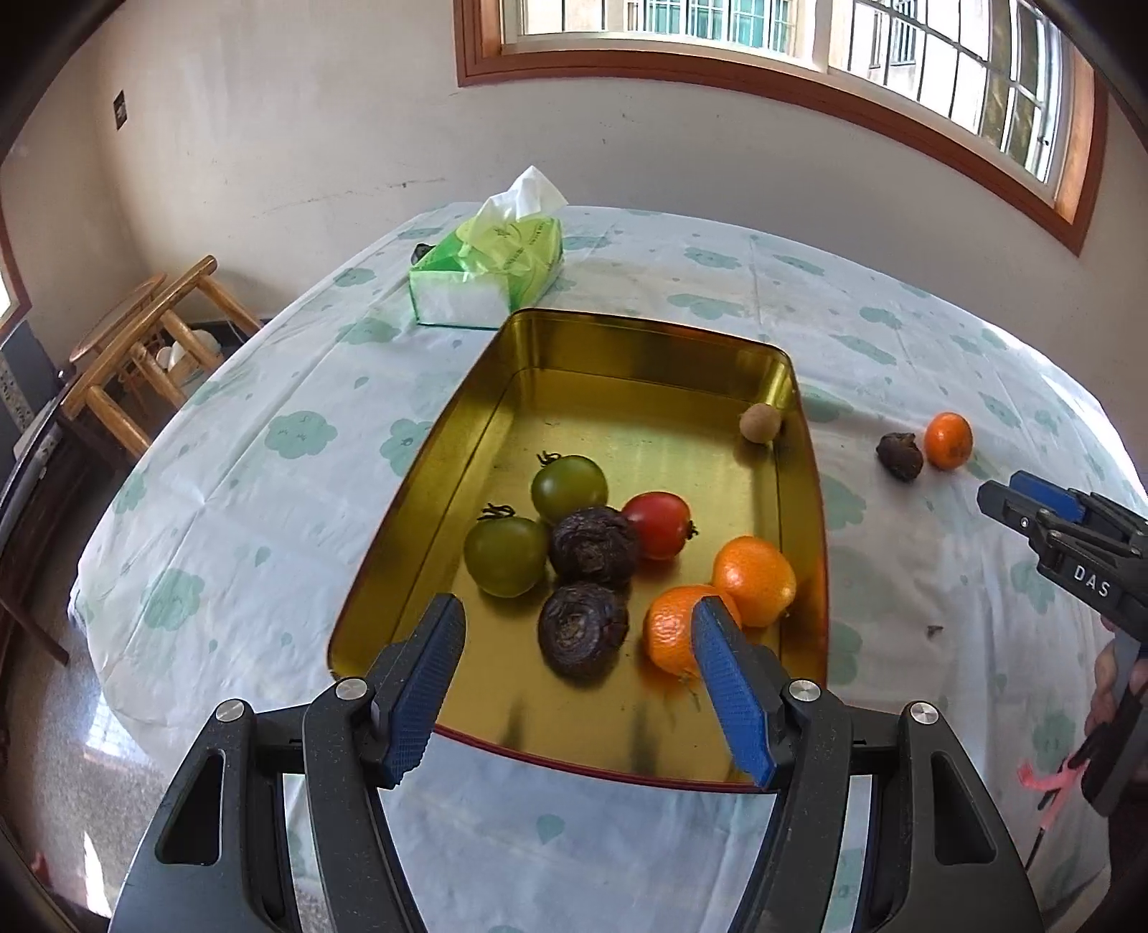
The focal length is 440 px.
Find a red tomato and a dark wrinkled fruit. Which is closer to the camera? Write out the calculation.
Red tomato: at (659, 516), depth ≈ 19.5 cm
Dark wrinkled fruit: at (583, 623), depth ≈ 16.6 cm
Depths: 16.6 < 19.5
Closer to the camera: dark wrinkled fruit
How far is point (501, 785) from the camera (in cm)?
14.7
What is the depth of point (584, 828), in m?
0.14
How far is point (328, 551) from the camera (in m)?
0.21
